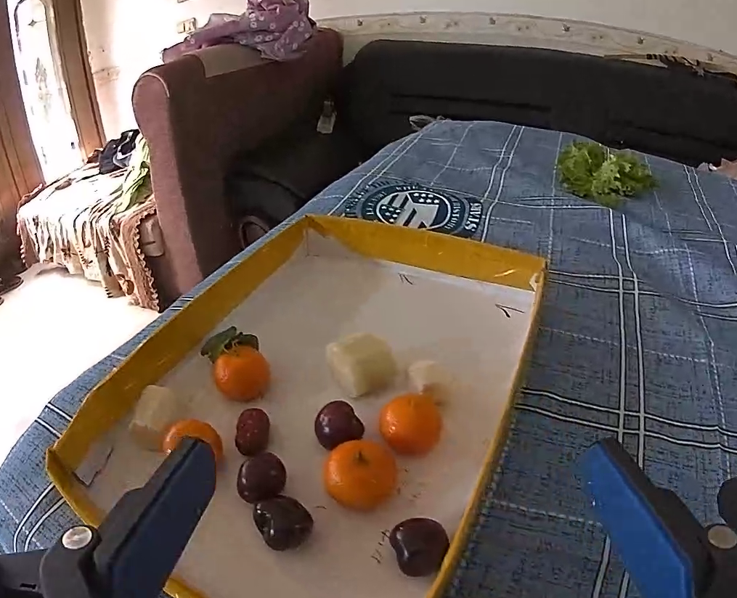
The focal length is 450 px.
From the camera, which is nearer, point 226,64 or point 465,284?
point 465,284

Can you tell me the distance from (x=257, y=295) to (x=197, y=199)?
1119 millimetres

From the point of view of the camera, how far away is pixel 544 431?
0.248m

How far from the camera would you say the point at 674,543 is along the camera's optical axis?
0.057 m

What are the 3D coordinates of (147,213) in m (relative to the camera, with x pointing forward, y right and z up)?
(1.468, -0.807, 0.315)

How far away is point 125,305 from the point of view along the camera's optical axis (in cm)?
171.4

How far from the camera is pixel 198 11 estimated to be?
6.427ft

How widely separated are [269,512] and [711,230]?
565 millimetres

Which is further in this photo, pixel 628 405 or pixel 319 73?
pixel 319 73

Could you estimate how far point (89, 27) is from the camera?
2.299 metres

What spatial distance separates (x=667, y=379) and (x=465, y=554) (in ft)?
0.650

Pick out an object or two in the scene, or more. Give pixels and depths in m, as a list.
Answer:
- yellow-rimmed tray (479,488): 0.182 m

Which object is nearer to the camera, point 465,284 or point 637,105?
point 465,284

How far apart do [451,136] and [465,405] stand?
1.737 feet

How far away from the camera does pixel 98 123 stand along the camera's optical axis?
8.703 ft

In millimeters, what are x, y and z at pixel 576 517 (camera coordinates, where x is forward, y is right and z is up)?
(198, 109, -117)

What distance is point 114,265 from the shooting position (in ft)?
5.326

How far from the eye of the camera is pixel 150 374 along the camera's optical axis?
280mm
